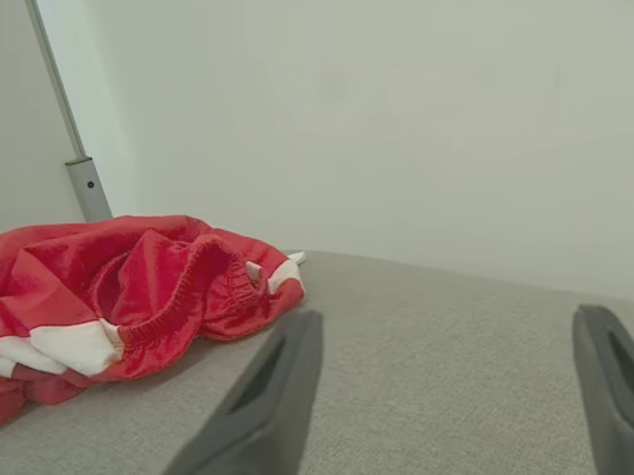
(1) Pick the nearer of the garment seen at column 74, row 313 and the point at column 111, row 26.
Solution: The garment seen at column 74, row 313
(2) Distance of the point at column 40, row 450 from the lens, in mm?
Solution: 381mm
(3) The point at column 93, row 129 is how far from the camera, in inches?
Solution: 47.1in
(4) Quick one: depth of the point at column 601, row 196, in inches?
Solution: 23.2in
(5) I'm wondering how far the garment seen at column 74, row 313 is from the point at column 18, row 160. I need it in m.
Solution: 0.800m
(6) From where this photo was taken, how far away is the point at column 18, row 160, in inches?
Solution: 44.3in
